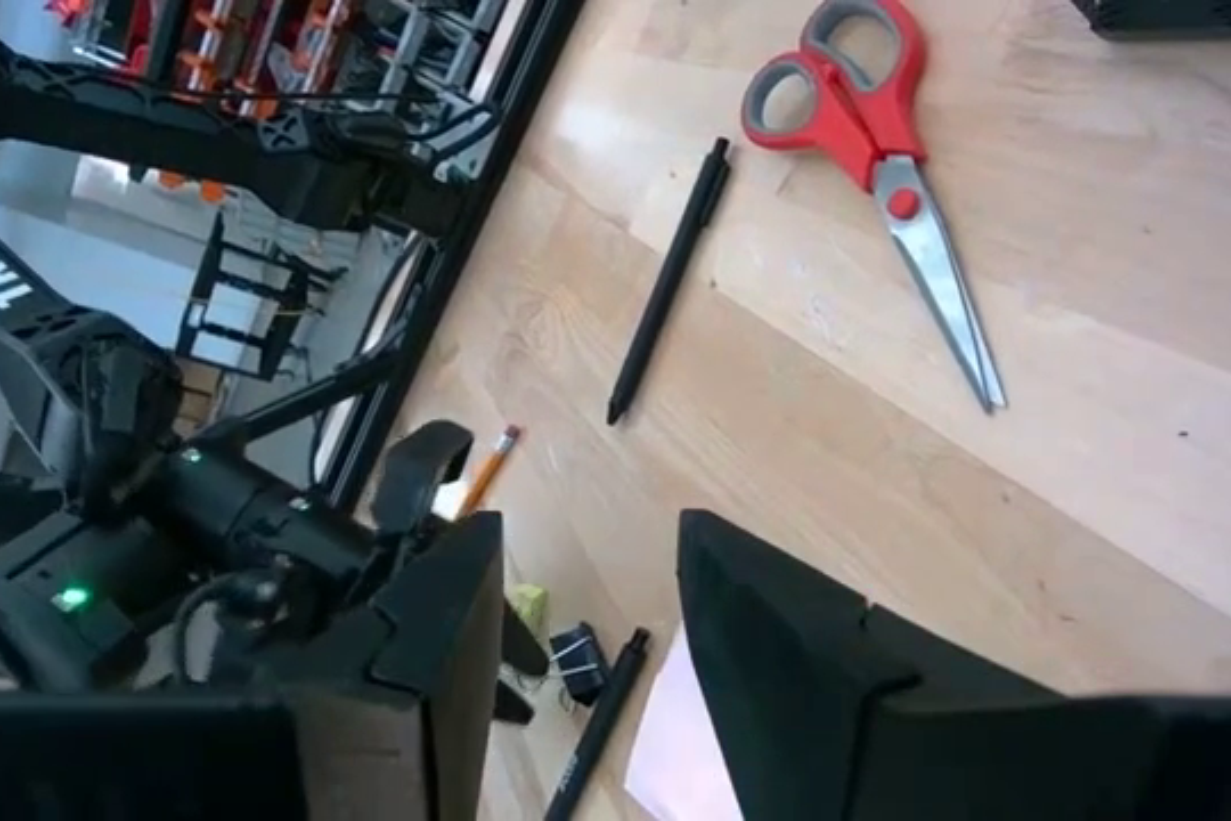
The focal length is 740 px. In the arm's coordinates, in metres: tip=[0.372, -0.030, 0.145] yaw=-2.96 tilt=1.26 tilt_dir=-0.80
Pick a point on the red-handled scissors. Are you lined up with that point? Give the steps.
Red-handled scissors: at (860, 128)
Where the gripper would land if lowered straight down: (1116, 663)
Offset right in the picture ≈ -0.004 m
Offset up in the picture ≈ 0.192 m
Picture right, in the arm's axes = (cos(yaw), sin(yaw)) = (cos(-2.96), sin(-2.96)) = (-0.984, -0.181)
Picture up, in the arm's axes = (-sin(yaw), cos(yaw)) = (0.181, -0.984)
Move = offset right · picture right + offset up · picture up = -0.004 · (-0.984, -0.181) + 0.192 · (0.181, -0.984) = (0.039, -0.188) m
New position = tip + move = (0.372, -0.030) + (0.039, -0.188) = (0.411, -0.218) m
Distance to move = √(0.039² + (-0.188)²) = 0.192 m
Lined up (within 0.02 m)? 0.192 ≥ 0.02, so no
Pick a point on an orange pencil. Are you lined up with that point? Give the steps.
Orange pencil: at (509, 432)
Where the gripper would land if lowered straight down: (1116, 663)
Offset right in the picture ≈ -0.265 m
Offset up in the picture ≈ 0.194 m
Picture right, in the arm's axes = (cos(yaw), sin(yaw)) = (cos(-2.96), sin(-2.96)) = (-0.984, -0.181)
Picture up, in the arm's axes = (-sin(yaw), cos(yaw)) = (0.181, -0.984)
Move = offset right · picture right + offset up · picture up = -0.265 · (-0.984, -0.181) + 0.194 · (0.181, -0.984) = (0.296, -0.143) m
New position = tip + move = (0.372, -0.030) + (0.296, -0.143) = (0.668, -0.173) m
Distance to move = √(0.296² + (-0.143)²) = 0.329 m
Lined up (within 0.02 m)? 0.329 ≥ 0.02, so no
